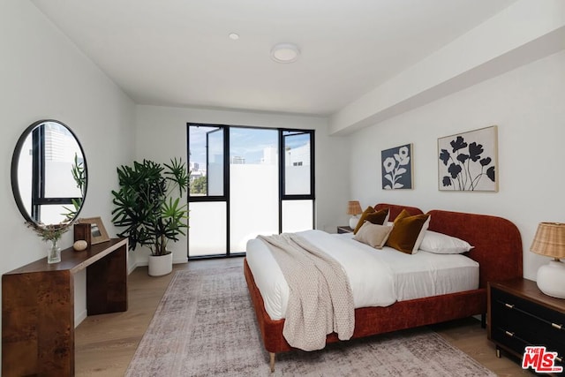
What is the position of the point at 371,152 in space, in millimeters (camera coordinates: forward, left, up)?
(4387, -1594, 650)

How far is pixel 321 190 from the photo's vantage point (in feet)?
16.6

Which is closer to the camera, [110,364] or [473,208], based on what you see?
[110,364]

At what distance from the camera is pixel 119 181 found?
3545 mm

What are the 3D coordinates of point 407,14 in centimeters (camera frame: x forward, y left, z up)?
(201, -103, 143)

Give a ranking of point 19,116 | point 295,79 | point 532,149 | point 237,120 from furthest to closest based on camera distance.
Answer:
point 237,120, point 295,79, point 532,149, point 19,116

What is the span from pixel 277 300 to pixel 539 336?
1807 mm

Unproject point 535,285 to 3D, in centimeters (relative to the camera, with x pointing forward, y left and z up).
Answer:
(193, -200, -77)

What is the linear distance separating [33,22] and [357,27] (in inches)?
103

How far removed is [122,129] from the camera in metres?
3.62

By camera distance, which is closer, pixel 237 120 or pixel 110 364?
pixel 110 364

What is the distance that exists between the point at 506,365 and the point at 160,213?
13.5 feet

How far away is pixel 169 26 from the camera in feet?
7.02

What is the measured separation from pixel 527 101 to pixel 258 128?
3796 mm

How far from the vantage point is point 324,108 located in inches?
174

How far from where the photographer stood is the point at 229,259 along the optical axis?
459cm

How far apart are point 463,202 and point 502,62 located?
4.59 feet

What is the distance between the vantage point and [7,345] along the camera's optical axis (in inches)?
61.6

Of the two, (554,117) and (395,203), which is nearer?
(554,117)

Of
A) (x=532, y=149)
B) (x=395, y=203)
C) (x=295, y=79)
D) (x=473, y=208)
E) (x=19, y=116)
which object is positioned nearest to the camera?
(x=19, y=116)

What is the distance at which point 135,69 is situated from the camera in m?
2.93

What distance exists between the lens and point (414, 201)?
3.42 meters

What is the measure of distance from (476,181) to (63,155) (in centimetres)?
403
